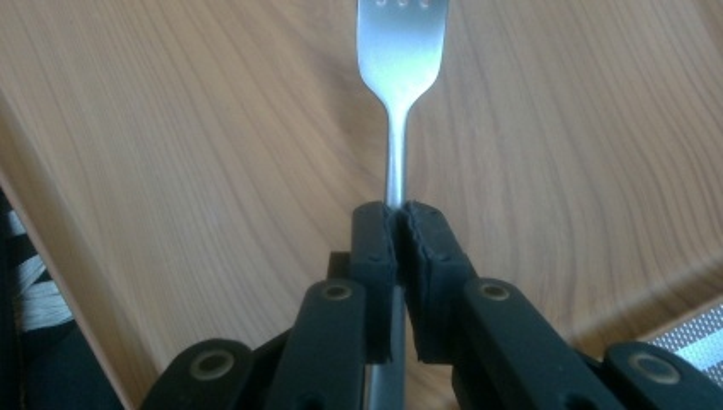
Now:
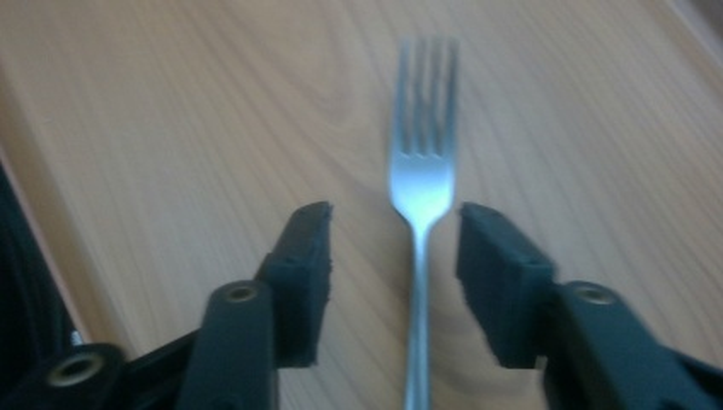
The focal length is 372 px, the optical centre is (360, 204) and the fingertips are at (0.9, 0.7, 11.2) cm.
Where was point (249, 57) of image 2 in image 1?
out of view
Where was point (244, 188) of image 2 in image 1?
[186, 43]
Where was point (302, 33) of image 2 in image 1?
out of view
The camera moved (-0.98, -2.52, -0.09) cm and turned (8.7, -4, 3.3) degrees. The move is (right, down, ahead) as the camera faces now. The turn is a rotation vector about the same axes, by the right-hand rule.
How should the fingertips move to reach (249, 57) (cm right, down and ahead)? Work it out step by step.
In image 1: out of view, so can't triangulate
Depth ≈ 15.0 cm
Right of the camera = (x − centre x) × depth / focal length = (249 − 360) × 15.0 / 372 = -4.5 cm
Down from the camera = (y − centre y) × depth / focal length = (57 − 204) × 15.0 / 372 = -5.9 cm
From the fingertips = (right, down, depth) − fingertips = (-4.5, -5.9, 15.0) − (0.9, 0.7, 11.2) = (-5.4, -6.6, 3.8) cm
Would closing now pinch that exact spot? no
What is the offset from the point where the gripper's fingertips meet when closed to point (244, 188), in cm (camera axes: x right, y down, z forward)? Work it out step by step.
In image 1: (186, 43)
Lens distortion: small
Without the rotation = (186, 43) rotated by (-8.7, 4, -3.3) degrees = (218, 119)
Disparity in y = 119 − 188 = -69 px
Pixels from centre = 119 − 204 = -85 px
Depth = (focal length × move down − pixels from centre × move ahead) / disparity = (372 × (-2.52) − (-85) × (-0.09)) / (-69) = (-937.44 − 7.65) / (-69) = -945.09 / (-69) = 13.7 cm
Right of the camera = (x − centre x) × depth / focal length = (244 − 360) × 13.7 / 372 = -4.3 cm
Down from the camera = (y − centre y) × depth / focal length = (188 − 204) × 13.7 / 372 = -0.6 cm
From the fingertips = (right, down, depth) − fingertips = (-4.3, -0.6, 13.7) − (0.9, 0.7, 11.2) = (-5.2, -1.3, 2.5) cm
Would closing now pinch that exact spot? no
